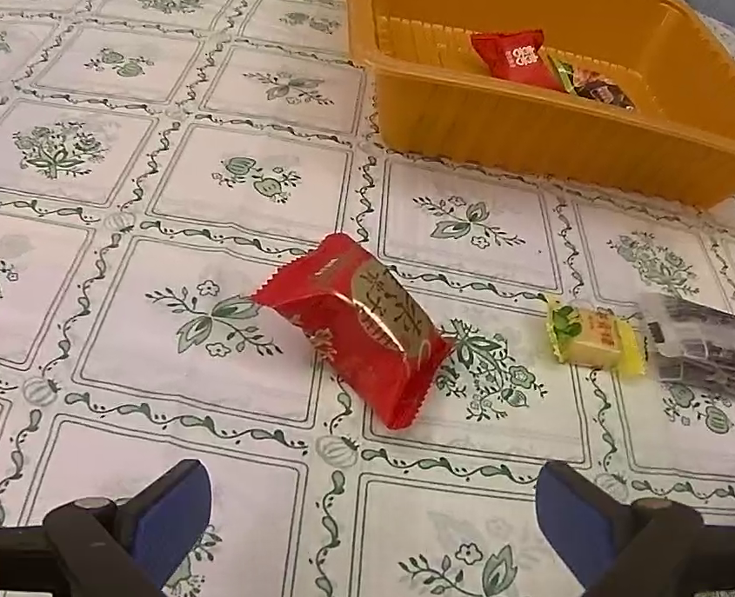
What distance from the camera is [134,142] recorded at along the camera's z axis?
0.296 m

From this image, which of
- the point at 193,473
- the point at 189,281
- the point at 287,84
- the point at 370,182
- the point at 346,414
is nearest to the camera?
the point at 193,473

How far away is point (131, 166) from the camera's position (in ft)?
0.935

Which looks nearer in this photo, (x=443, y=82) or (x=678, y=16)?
(x=443, y=82)

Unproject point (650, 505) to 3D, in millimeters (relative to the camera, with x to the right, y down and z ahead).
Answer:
(47, 34, 96)

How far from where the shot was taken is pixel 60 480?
0.180 meters

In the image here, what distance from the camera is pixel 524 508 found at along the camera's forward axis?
0.675 ft

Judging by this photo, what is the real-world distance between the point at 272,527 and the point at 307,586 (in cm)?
2.1

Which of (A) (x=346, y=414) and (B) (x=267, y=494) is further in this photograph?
(A) (x=346, y=414)

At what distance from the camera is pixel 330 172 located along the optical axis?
0.308 metres

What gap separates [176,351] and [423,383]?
87 mm

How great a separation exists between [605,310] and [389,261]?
0.101 metres

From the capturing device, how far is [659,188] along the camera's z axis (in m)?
0.346

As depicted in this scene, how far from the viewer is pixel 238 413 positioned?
0.211 metres

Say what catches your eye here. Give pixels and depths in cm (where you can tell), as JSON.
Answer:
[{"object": "yellow candy", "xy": [592, 334], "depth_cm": 25.2}, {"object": "orange tray", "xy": [566, 155], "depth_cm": 32.4}, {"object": "red snack packet", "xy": [354, 329], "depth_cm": 20.9}, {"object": "dark clear-wrapped packet", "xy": [719, 341]}]

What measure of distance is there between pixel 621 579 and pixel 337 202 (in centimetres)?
23.9

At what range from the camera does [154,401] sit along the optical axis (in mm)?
207

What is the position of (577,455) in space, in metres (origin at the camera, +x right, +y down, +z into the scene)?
(0.077, 0.058, 0.225)
